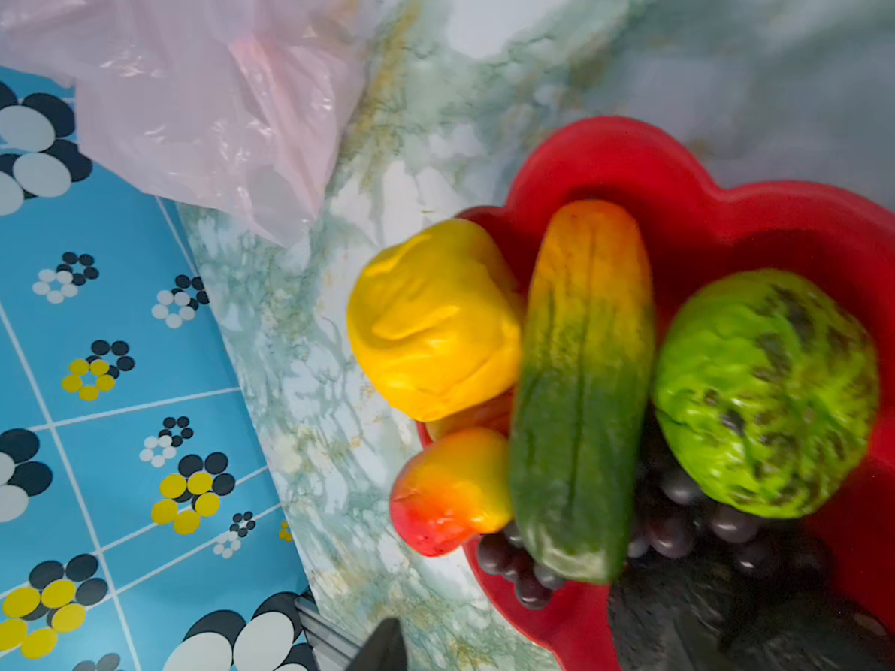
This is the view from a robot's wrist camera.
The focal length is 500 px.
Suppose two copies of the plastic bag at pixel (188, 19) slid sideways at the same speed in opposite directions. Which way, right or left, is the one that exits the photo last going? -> Right.
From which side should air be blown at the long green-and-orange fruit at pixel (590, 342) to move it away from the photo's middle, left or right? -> Left.
